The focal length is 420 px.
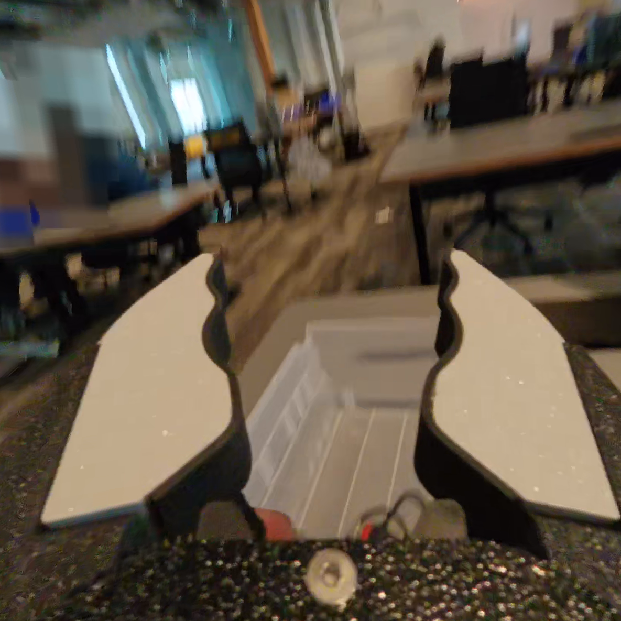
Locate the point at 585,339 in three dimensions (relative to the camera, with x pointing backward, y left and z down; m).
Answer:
(-0.452, -0.308, 0.031)

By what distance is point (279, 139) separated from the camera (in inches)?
155.79

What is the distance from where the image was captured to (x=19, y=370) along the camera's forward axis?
8.788ft

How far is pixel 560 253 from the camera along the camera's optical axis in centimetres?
219.4

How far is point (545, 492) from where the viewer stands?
6.1cm

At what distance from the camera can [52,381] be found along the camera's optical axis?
243.8cm

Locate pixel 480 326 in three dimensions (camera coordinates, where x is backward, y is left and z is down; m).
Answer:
(-0.091, -0.038, 0.003)

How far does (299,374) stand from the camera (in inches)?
15.70

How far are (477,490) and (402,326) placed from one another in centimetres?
33.3

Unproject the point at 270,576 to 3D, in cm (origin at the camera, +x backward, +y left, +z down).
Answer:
(-5.1, 0.4, 3.1)

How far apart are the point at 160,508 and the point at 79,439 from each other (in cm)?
1.9

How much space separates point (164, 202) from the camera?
2.42 m

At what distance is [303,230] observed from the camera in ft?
12.20

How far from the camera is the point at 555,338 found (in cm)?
8.7
